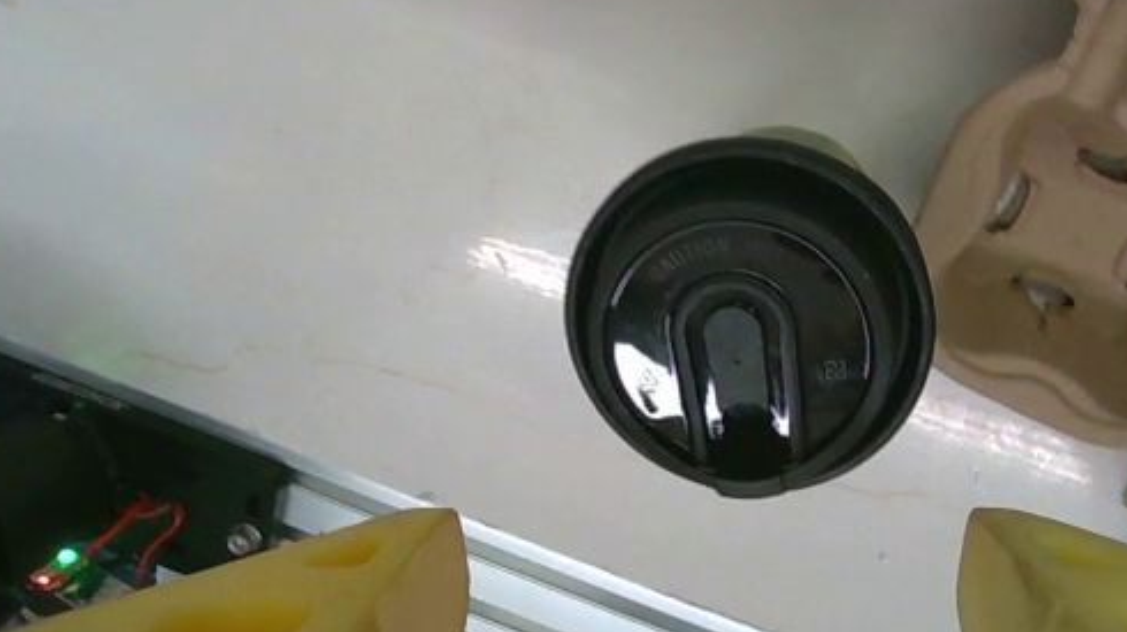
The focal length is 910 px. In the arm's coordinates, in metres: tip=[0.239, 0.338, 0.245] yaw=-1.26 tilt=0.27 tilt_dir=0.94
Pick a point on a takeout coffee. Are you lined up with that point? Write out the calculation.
Takeout coffee: at (748, 343)
Where the gripper would land: (792, 266)
Error right in the picture ≈ -0.009 m
Error up in the picture ≈ -0.018 m
Picture right, in the arm's axes = (cos(yaw), sin(yaw)) = (cos(-1.26), sin(-1.26)) = (0.306, -0.952)
Picture up, in the arm's axes = (-sin(yaw), cos(yaw)) = (0.952, 0.306)
Move = error right * picture right + error up * picture up = -0.009 * (0.306, -0.952) + (-0.018) * (0.952, 0.306) = (-0.020, 0.003) m
New position = tip + move = (0.239, 0.338) + (-0.020, 0.003) = (0.219, 0.341) m
Distance to move = sqrt((-0.020)^2 + 0.003^2) = 0.02022 m
Lined up (within 0.02 m)? 0.02022 >= 0.02, so no
